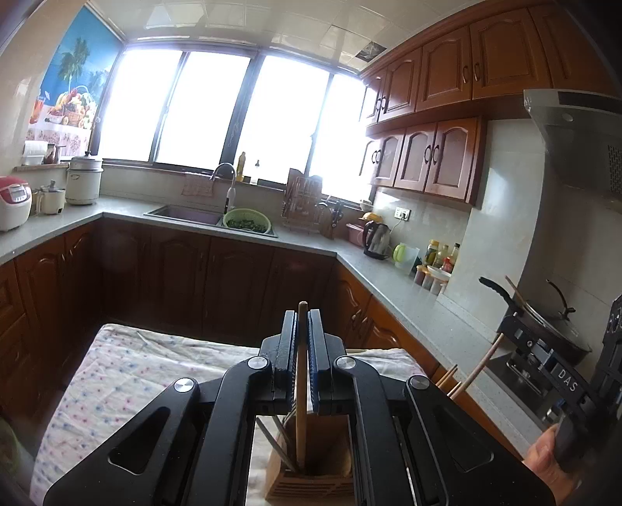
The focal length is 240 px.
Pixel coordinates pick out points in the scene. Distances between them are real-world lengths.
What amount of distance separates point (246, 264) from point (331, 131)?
1396 millimetres

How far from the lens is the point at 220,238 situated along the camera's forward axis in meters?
1.235

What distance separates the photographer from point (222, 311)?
1378 mm

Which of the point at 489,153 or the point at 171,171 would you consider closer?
the point at 489,153

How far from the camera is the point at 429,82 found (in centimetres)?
89.0

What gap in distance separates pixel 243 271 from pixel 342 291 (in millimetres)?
555

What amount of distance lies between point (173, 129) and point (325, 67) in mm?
1427

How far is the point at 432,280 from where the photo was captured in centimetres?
106.1

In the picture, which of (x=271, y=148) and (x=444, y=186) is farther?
(x=271, y=148)

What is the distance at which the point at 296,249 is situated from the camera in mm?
1338

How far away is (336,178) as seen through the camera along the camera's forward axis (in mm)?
2013

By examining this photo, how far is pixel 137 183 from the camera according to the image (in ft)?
5.015

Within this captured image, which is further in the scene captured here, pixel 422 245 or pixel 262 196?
pixel 262 196

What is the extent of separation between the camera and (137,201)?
4.845 feet

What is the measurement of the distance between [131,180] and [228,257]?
1.155 meters

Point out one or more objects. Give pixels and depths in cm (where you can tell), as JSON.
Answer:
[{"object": "floral cloth", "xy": [128, 373], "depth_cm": 31.6}, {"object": "wooden utensil holder", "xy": [311, 478]}]

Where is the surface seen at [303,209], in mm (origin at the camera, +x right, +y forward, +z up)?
(32, 1672, 323)

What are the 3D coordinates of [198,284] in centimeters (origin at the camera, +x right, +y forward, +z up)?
(-58.2, 129.2, -16.5)
